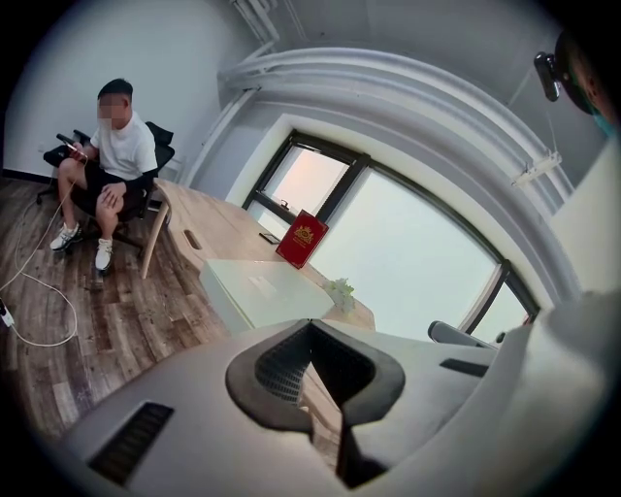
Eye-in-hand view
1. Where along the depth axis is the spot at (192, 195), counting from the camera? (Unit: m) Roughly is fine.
Its depth is about 0.74 m.
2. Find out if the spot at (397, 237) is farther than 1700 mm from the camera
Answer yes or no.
no
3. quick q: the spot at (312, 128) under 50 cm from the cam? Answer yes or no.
no
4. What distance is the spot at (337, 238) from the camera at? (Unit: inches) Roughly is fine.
It's about 53 in away.
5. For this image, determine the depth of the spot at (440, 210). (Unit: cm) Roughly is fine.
104 cm.
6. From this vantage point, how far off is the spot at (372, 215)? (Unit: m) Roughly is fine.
1.25 m or so.
